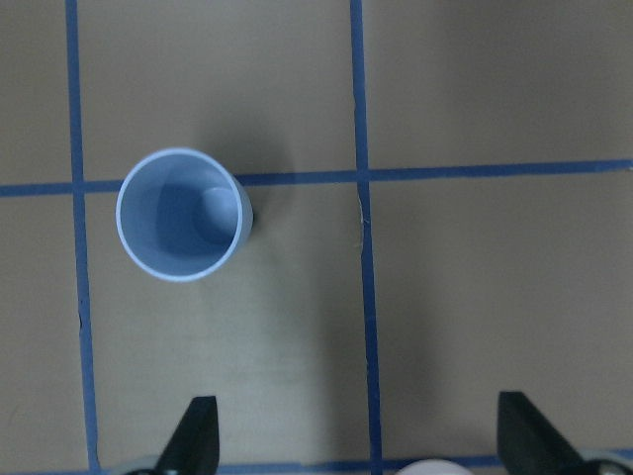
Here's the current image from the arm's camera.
How far into the scene is point (x=317, y=385), counting from the camera?
(A) 405 millimetres
(B) 194 millimetres
(C) 1762 millimetres
(D) 845 millimetres
(A)
Along the viewing direction, how far away is point (x=236, y=403)?
(A) 192 millimetres
(B) 407 millimetres
(B)
How far back from the lens is point (x=361, y=48)?
(A) 207 millimetres
(B) 1337 millimetres
(C) 718 millimetres
(D) 385 millimetres
(D)
Distance between point (x=236, y=403) and point (x=263, y=385) please
(A) 45 millimetres
(B) 29 millimetres
(B)
How much distance separates the camera from point (x=152, y=358)?
(A) 2479 millimetres
(B) 1355 millimetres
(C) 405 millimetres
(D) 740 millimetres
(C)
Checking: how far is point (x=263, y=385) from my camera right now?
(A) 406 millimetres
(B) 569 millimetres
(C) 800 millimetres
(D) 1123 millimetres
(A)
